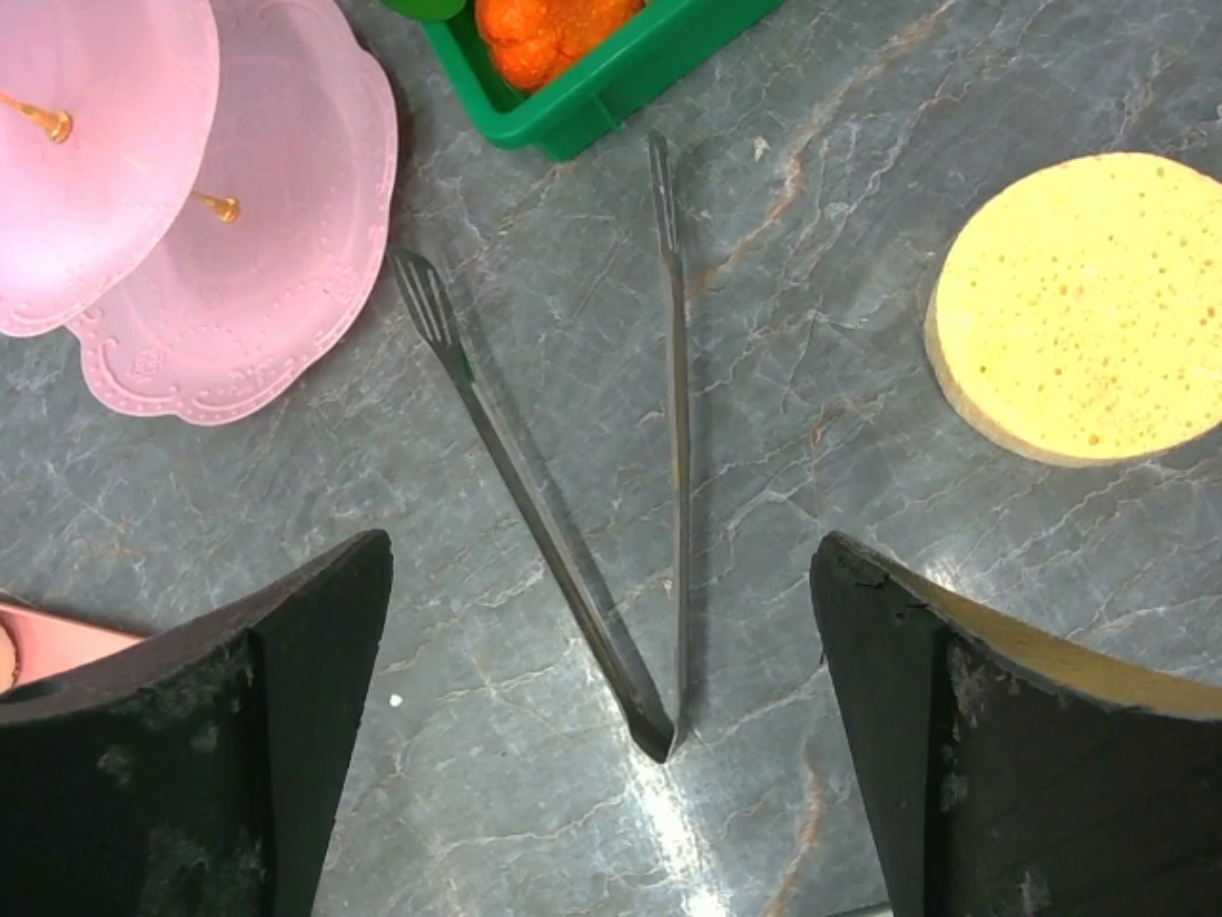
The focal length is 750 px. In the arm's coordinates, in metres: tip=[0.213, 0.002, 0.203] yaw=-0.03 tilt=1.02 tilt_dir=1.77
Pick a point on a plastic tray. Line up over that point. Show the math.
Plastic tray: at (673, 37)
Going straight down, the gripper lands at: (750, 539)
Gap right in the picture ~ -0.019 m
Gap up in the picture ~ 0.214 m
Picture right, in the arm's axes = (cos(yaw), sin(yaw)) = (cos(-0.03), sin(-0.03)) = (1.000, -0.030)
Picture up, in the arm's axes = (-sin(yaw), cos(yaw)) = (0.030, 1.000)
Move = gap right * picture right + gap up * picture up = -0.019 * (1.000, -0.030) + 0.214 * (0.030, 1.000) = (-0.013, 0.215) m
New position = tip + move = (0.213, 0.002) + (-0.013, 0.215) = (0.200, 0.217) m
Length of the move = sqrt((-0.013)**2 + 0.215**2) = 0.215 m
Lined up before the move (within 0.02 m)? 0.215 >= 0.02, so no
